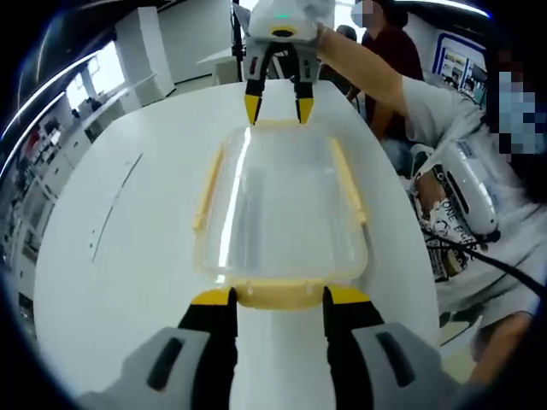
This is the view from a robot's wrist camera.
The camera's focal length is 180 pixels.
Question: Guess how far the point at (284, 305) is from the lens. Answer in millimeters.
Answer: Estimated at 107 millimeters.

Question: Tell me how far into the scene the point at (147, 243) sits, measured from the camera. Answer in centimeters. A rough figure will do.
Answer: The point at (147, 243) sits about 22 centimeters away.

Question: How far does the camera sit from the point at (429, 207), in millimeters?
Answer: Roughly 243 millimeters.

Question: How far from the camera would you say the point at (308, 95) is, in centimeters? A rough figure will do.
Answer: Roughly 21 centimeters.

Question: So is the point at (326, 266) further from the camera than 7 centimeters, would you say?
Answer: yes

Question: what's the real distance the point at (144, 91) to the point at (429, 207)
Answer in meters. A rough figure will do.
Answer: Around 4.47 meters, point to point.

